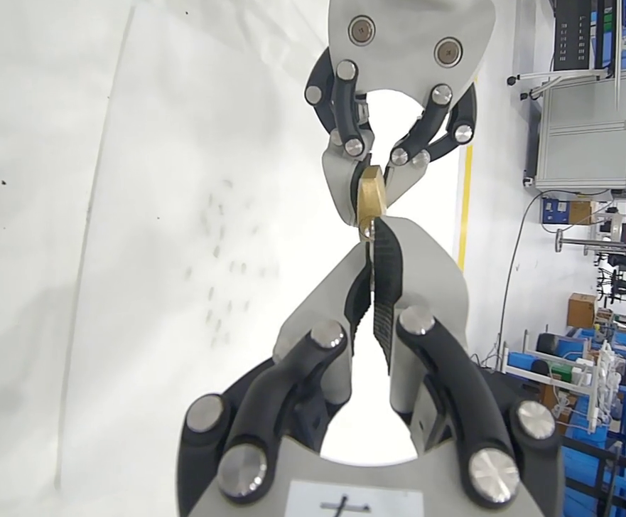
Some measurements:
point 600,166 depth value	254.9cm.
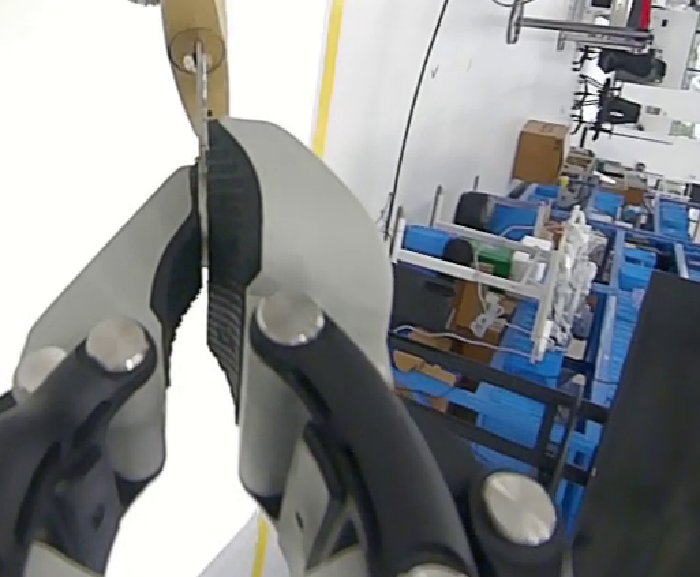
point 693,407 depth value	233.3cm.
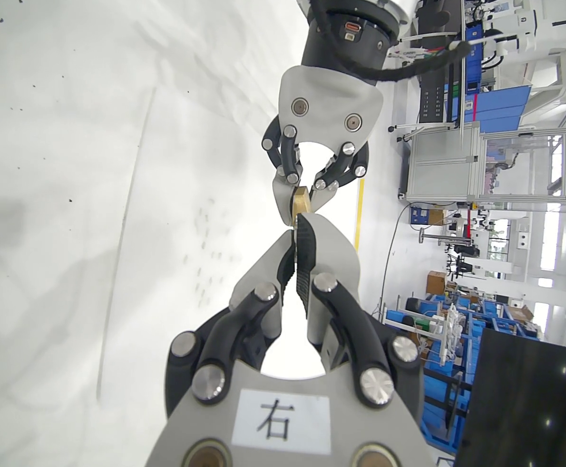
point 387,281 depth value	315.8cm.
